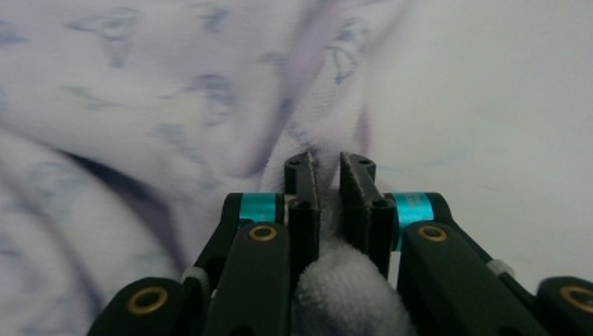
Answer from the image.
### In three-dimensional space, how far apart are the towel seen at 351,291 and the point at 109,238?
A. 35.2 cm
B. 3.4 cm
C. 7.5 cm
D. 16.2 cm
C

### What's the distance from my viewpoint to the towel seen at 351,291?
A. 7.4 cm
B. 3.4 cm
A

### The point at 390,154 closer than the point at 20,288?
A. No
B. Yes
A

